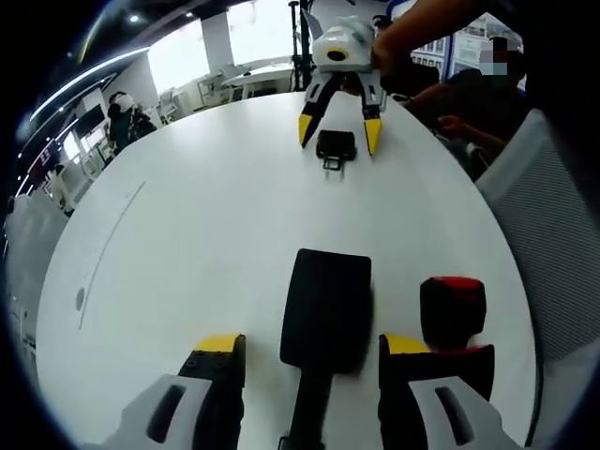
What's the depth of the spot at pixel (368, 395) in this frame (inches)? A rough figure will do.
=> Roughly 4 in.
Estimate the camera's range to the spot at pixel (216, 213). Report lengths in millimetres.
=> It's 200 mm away.
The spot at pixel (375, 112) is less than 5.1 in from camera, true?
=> no
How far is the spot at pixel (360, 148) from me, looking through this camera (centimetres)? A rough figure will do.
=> 26 cm from the camera.
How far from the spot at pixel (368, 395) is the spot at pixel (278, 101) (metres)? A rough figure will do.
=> 0.59 m
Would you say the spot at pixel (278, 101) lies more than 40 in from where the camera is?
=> no
